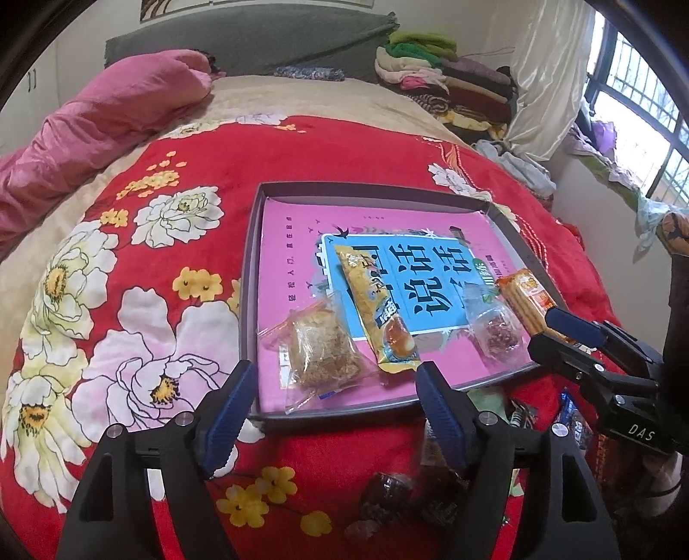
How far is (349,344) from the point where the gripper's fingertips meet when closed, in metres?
0.029

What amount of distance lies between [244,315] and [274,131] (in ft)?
1.358

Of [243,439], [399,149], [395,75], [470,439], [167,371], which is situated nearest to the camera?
[470,439]

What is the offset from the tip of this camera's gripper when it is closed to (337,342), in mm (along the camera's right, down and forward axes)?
(-1, -7, 26)

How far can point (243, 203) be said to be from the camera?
0.268 metres

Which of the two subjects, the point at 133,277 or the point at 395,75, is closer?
the point at 133,277

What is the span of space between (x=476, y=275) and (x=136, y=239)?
34.9cm

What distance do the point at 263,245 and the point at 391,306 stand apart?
12.8 centimetres

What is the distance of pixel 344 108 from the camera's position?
2.190 ft

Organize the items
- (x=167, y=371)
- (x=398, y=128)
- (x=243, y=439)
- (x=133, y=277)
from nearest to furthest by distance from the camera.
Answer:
(x=243, y=439) → (x=167, y=371) → (x=133, y=277) → (x=398, y=128)

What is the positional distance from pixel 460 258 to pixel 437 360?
0.133 m

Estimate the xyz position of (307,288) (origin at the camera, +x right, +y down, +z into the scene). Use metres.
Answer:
(-0.026, -0.005, 0.213)

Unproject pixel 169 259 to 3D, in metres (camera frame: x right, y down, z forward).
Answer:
(-0.146, -0.031, 0.194)

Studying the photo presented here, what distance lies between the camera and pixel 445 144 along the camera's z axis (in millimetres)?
530

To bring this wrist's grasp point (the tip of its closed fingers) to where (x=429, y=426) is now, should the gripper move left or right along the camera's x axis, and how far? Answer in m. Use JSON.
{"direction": "right", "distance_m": 0.055}

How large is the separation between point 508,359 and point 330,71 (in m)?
1.765

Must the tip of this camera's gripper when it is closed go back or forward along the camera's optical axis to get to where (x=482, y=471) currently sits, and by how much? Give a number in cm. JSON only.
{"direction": "back", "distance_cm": 8.0}

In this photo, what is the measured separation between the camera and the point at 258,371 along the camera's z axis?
16.4 cm

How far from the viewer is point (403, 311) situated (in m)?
0.212

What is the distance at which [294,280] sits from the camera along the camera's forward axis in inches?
8.49

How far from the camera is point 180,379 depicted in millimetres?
153

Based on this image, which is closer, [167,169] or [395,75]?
[167,169]

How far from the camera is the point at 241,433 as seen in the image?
13.5 centimetres

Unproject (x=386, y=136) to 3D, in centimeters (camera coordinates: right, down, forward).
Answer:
(9.9, -33.8, 48.8)

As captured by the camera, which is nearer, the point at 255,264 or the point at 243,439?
the point at 243,439

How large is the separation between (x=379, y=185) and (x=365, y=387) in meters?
0.221

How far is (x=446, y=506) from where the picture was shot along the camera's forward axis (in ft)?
0.357
